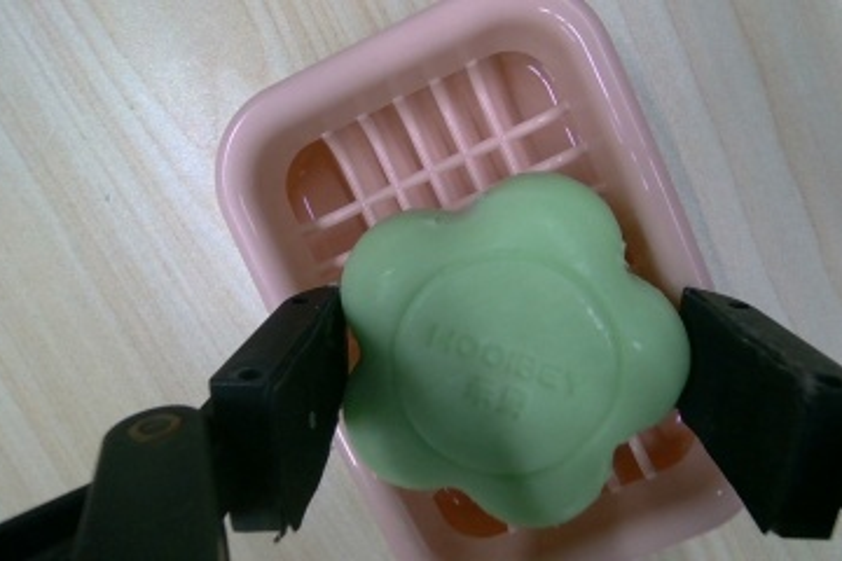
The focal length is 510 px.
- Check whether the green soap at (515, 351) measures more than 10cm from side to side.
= Nope
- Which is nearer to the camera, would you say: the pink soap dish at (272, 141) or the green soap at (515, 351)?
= green soap
